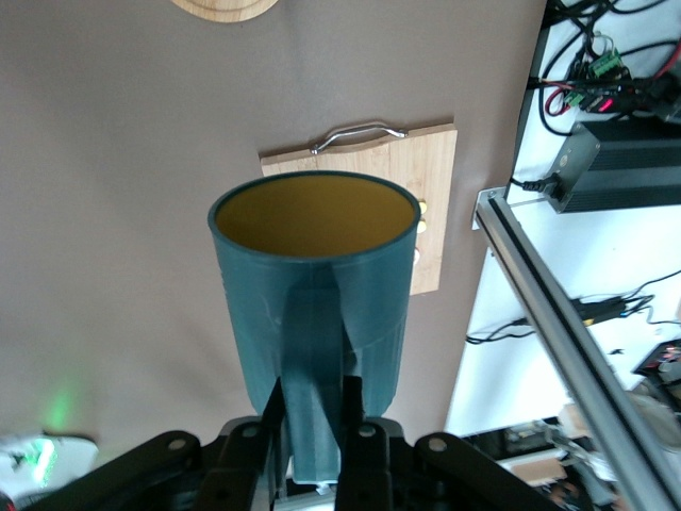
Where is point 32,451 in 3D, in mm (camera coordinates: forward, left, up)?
(931, 707, -436)

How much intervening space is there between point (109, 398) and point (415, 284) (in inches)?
26.96

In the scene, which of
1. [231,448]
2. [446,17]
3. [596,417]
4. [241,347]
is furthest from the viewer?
[446,17]

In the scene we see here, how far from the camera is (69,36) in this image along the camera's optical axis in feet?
1.21

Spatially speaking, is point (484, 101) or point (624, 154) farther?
point (624, 154)

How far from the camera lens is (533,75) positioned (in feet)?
1.58

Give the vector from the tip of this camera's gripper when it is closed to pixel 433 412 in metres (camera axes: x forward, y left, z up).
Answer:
(1.115, -0.290, -0.412)

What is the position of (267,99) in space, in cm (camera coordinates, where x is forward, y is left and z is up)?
(44.2, 8.2, 17.3)

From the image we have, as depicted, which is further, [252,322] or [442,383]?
[442,383]

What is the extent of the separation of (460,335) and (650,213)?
43.0 centimetres

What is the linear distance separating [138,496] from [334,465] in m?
0.07

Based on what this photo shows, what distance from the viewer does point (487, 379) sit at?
1.15 metres

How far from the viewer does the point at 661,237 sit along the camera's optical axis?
78.7cm

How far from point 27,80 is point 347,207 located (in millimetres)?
395

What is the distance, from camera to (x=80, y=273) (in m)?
0.58

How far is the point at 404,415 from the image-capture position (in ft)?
4.14

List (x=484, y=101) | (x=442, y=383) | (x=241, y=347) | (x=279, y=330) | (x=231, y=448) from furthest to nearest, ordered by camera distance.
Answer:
(x=442, y=383) → (x=484, y=101) → (x=241, y=347) → (x=279, y=330) → (x=231, y=448)

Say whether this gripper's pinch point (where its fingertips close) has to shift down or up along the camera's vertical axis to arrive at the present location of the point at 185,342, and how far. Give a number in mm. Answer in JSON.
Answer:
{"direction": "down", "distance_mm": 89}

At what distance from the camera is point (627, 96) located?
1.597 ft

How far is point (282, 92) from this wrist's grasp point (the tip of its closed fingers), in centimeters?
37.0

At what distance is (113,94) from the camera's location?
0.41m

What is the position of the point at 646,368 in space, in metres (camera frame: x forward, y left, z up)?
(1.305, -0.967, -0.347)

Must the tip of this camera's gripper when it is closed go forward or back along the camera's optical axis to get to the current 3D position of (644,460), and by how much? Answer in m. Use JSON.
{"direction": "forward", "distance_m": 0.174}

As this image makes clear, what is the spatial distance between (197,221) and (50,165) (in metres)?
0.17

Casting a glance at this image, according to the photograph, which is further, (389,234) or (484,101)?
(484,101)

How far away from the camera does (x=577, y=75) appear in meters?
0.48

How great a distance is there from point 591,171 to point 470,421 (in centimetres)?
111.3
